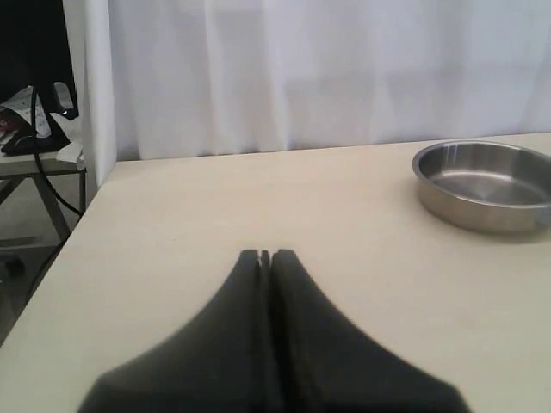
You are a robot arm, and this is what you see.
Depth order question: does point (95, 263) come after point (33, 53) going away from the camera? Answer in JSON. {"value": false}
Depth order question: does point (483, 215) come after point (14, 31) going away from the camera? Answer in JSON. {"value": false}
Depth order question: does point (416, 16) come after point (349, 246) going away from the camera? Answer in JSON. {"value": true}
